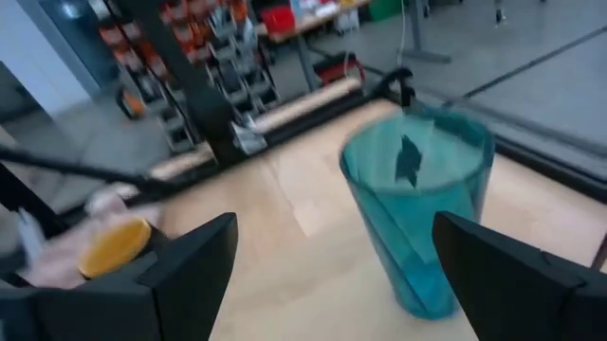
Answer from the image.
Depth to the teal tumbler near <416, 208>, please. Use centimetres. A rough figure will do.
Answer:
approximately 16 cm
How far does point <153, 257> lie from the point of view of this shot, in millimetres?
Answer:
approximately 71 mm
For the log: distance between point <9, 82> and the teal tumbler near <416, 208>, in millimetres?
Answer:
approximately 5715 mm
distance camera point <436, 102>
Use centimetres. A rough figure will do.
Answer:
approximately 216 cm
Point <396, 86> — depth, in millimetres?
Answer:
approximately 685 mm
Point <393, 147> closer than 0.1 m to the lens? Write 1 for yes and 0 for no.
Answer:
0
